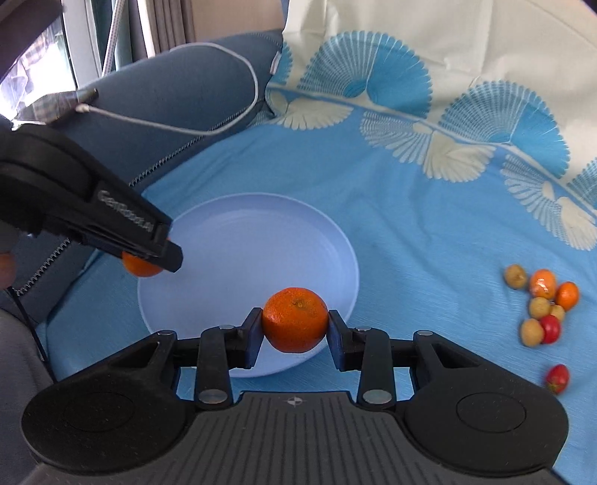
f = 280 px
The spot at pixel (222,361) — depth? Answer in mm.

73mm

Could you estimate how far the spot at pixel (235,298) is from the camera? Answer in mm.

233mm

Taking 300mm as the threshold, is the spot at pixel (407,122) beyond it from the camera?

Yes

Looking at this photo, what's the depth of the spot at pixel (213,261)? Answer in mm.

257mm

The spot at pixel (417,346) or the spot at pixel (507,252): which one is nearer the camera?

The spot at pixel (417,346)

